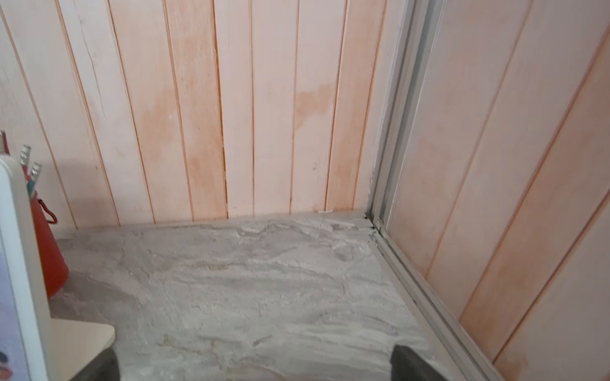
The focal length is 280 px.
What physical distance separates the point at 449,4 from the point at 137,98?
1.470ft

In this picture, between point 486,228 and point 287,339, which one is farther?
point 486,228

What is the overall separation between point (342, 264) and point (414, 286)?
100 millimetres

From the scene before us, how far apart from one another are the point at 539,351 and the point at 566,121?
0.651ft

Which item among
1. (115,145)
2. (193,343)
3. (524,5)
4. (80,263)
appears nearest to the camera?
(193,343)

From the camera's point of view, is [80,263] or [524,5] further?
[80,263]

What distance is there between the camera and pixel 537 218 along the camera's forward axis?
1.013ft

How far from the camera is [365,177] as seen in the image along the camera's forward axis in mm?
528

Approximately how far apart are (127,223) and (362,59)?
47.2 cm

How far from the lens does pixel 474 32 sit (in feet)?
1.257

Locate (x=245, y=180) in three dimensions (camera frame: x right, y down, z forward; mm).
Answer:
(-108, -17, 483)

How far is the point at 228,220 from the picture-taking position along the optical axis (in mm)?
497

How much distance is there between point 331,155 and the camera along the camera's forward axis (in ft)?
1.637

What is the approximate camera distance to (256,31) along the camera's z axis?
401mm

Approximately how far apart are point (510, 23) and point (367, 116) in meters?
0.191

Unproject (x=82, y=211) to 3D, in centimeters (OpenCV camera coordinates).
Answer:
(-39.8, 3.4, 43.9)

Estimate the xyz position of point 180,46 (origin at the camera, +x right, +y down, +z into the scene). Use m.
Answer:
(-0.180, -0.193, 0.385)

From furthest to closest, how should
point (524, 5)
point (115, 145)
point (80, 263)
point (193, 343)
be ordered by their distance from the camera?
point (115, 145) > point (80, 263) > point (524, 5) > point (193, 343)

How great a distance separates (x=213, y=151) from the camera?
17.82 inches

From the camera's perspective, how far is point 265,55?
16.38 inches

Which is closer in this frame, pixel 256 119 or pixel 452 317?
pixel 452 317

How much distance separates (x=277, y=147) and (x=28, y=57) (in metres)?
0.380

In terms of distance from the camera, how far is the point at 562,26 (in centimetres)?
29.5
